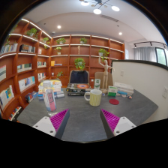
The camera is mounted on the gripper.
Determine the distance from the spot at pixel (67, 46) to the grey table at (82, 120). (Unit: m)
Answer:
2.75 m
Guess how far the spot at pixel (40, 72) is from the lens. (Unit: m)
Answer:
2.07 m
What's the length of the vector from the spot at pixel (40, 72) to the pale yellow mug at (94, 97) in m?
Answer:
2.46 m
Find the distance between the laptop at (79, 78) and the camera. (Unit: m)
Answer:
1.23 m
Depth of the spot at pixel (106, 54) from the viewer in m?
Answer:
2.31 m
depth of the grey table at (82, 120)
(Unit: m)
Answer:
0.30 m
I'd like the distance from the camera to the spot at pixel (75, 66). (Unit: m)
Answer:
2.54 m
